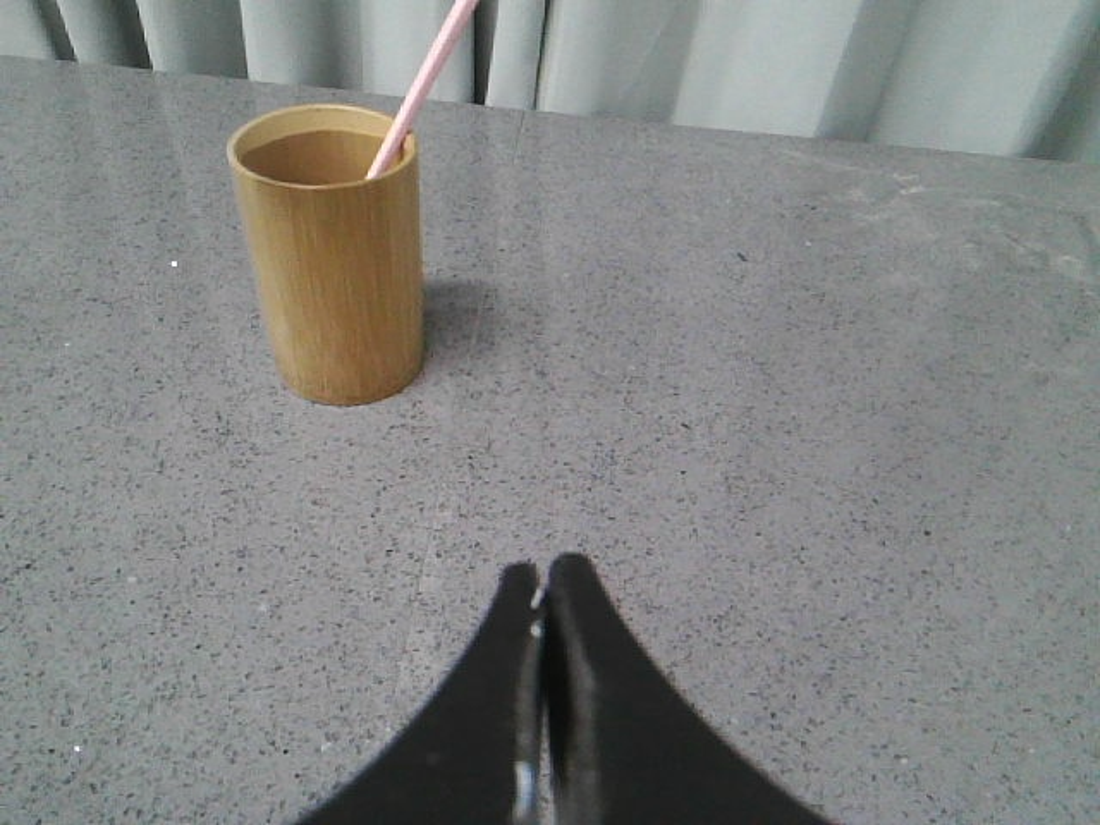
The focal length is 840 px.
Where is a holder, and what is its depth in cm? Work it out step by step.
Location: (339, 258)
Endpoints: (320, 104), (332, 403)
Apparent size = sqrt((332 - 320)**2 + (403 - 104)**2) = 299 px
Actual size ~ 14.6 cm
Depth = focal length * actual size / apparent size = 840 * 14.6 / 299 = 41.0 cm
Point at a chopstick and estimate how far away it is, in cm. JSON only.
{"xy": [423, 83], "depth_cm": 38.5}
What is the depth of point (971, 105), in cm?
70.5
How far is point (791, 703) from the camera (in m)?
0.34
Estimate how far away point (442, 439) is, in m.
0.43
